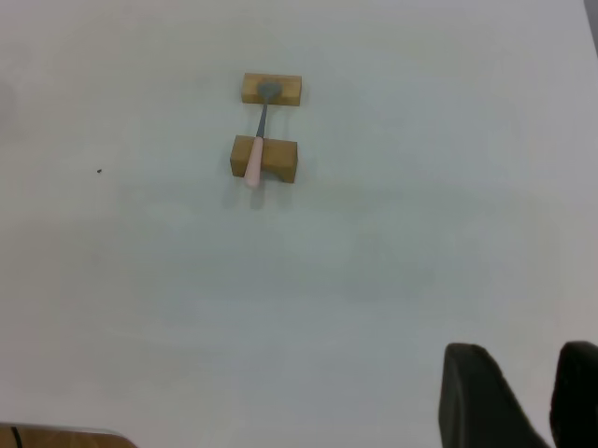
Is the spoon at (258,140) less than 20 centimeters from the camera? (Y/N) N
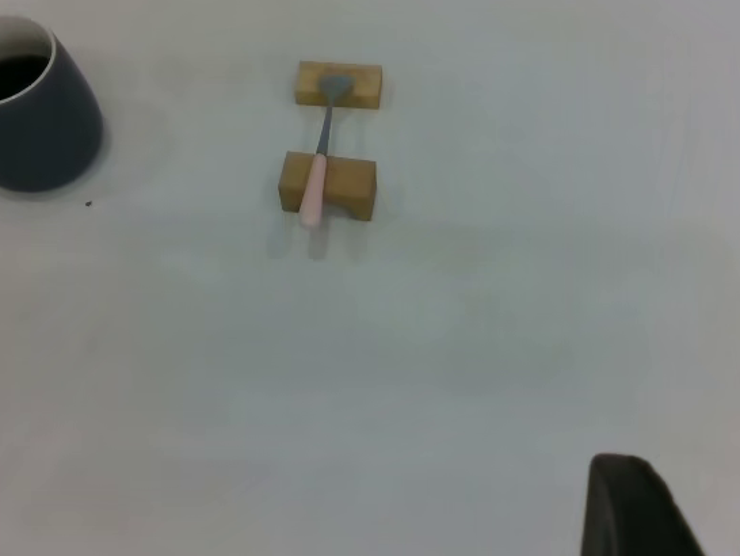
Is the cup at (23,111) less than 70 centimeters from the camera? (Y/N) Y
